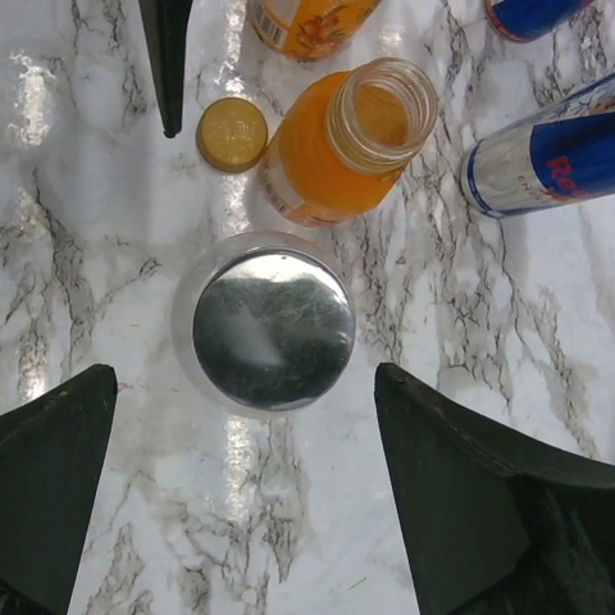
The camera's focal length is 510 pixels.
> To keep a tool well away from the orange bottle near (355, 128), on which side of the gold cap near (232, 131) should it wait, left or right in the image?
left
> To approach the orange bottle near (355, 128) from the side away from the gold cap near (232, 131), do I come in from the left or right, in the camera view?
right
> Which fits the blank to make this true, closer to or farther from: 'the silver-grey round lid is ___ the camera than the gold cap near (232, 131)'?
closer to
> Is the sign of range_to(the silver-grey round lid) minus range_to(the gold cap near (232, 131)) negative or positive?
negative
